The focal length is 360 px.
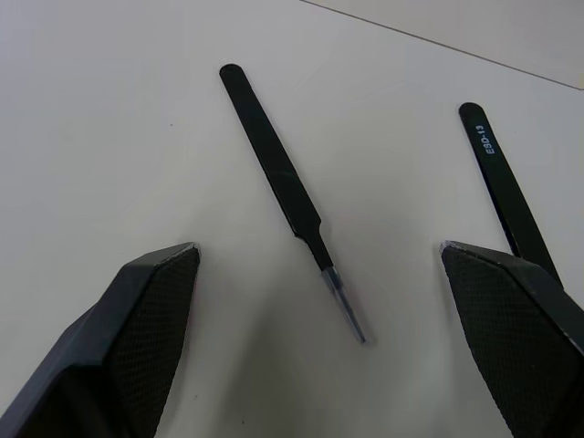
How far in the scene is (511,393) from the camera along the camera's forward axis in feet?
0.23

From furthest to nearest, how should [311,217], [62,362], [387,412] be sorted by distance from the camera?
[311,217] > [387,412] > [62,362]

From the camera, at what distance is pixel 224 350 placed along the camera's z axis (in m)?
0.09

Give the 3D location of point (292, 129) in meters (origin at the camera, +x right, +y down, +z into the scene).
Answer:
(0.000, -0.030, 0.123)

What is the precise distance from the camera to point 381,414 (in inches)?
3.40

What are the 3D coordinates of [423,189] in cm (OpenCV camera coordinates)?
(4.2, -0.9, 11.6)

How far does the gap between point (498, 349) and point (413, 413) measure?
28mm

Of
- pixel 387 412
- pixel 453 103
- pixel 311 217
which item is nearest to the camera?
pixel 387 412

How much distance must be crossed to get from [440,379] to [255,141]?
87 millimetres

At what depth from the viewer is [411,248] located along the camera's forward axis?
106 mm

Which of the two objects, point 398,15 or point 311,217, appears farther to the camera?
point 398,15

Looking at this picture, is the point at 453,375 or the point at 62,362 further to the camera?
the point at 453,375

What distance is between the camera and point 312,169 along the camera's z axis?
4.56 inches

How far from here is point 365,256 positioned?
0.10 metres

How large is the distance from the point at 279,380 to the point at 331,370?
0.01 metres

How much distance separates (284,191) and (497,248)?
0.07 m

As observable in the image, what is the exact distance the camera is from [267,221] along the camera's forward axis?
0.354 feet

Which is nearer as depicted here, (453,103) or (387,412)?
(387,412)

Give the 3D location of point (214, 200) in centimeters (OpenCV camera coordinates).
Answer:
(-2.4, -0.5, 11.0)

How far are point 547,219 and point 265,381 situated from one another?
3.90 inches

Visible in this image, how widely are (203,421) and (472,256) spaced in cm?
7.5

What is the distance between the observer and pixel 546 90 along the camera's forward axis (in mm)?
139

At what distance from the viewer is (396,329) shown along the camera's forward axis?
95mm
